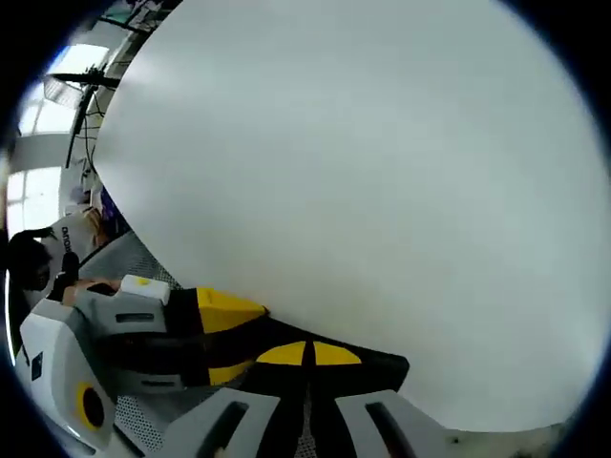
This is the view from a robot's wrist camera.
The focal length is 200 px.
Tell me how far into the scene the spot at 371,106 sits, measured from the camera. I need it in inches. 3.6 inches
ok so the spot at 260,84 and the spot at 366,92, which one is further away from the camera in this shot the spot at 260,84
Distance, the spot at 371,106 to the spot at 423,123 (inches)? 1.2 inches
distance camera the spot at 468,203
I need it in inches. 3.1 inches
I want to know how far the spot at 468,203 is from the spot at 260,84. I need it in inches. 6.4 inches
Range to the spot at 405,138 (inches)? 3.4 inches
